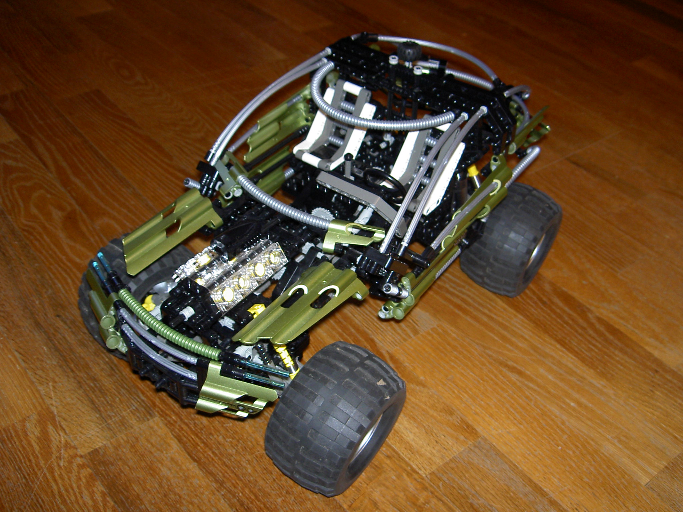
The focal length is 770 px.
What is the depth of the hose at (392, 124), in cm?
54.1
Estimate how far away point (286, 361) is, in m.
0.484
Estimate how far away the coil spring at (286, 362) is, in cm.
48.9
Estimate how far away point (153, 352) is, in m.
0.461
